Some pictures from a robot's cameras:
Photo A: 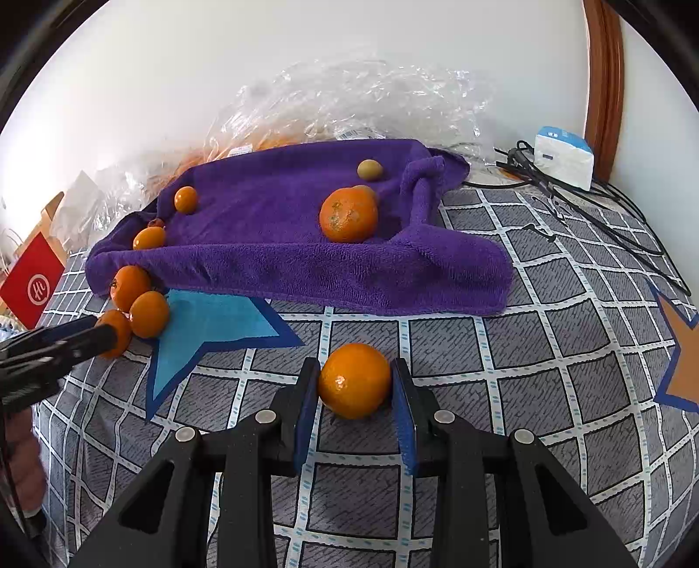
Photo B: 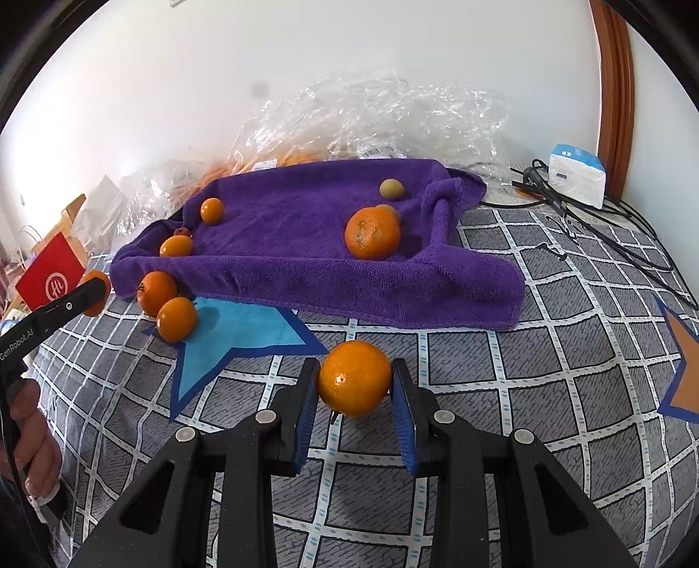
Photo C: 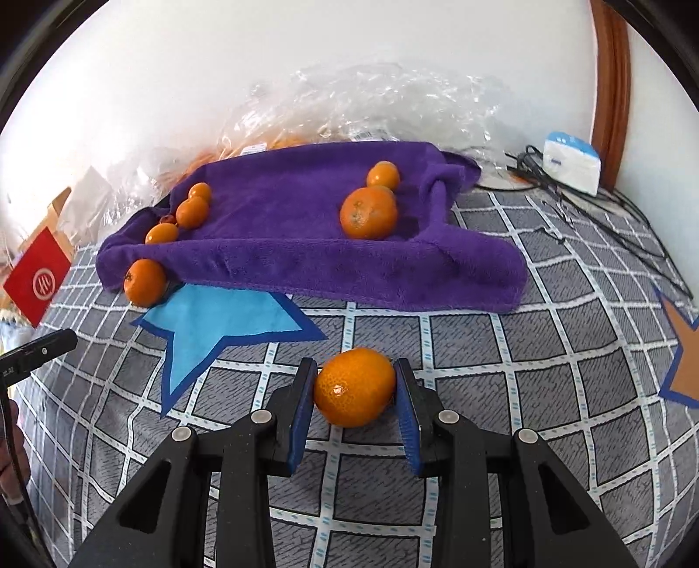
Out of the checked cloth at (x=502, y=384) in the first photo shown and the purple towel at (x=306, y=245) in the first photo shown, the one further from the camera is the purple towel.
